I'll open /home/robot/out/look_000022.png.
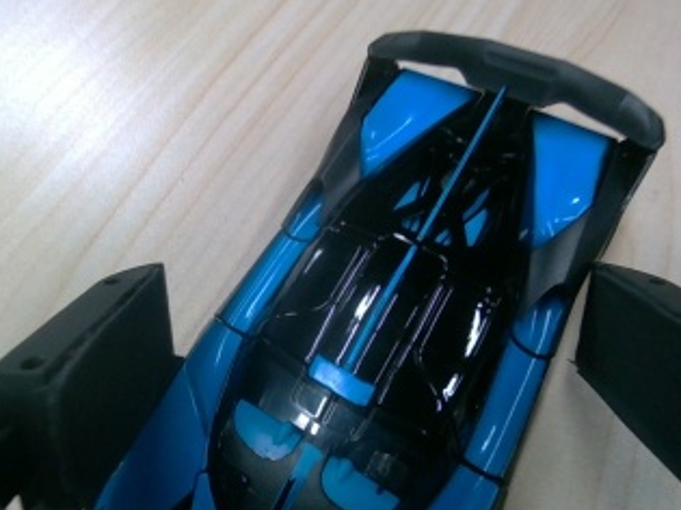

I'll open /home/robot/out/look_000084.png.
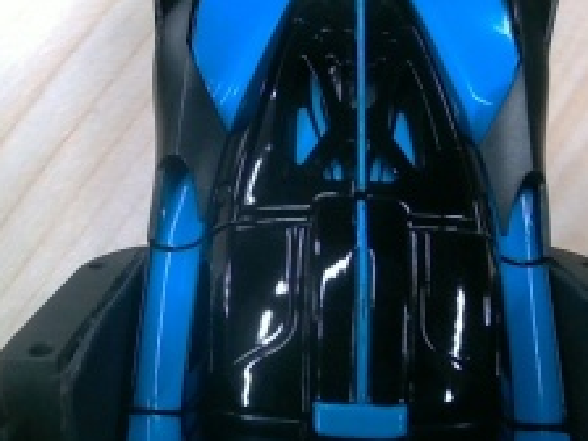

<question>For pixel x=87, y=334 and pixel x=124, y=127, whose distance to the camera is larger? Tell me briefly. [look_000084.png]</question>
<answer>Looks like pixel x=124, y=127.</answer>
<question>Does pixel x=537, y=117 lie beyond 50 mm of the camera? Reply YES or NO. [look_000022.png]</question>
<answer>YES</answer>
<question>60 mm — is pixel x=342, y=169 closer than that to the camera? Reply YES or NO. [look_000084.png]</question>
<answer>NO</answer>
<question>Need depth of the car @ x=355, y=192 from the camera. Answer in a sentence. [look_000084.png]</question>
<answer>The camera is 80 mm from the car @ x=355, y=192.</answer>
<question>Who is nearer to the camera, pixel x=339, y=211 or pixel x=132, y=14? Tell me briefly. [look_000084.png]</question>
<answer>Pixel x=339, y=211, it seems.</answer>
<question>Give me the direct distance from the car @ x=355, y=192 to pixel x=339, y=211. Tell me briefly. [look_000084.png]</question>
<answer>Estimated: 4 mm.</answer>
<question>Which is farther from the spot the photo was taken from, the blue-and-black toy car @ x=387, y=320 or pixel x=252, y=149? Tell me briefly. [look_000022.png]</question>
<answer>Pixel x=252, y=149.</answer>
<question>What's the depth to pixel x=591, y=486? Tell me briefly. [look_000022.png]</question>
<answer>102 mm from the camera.</answer>
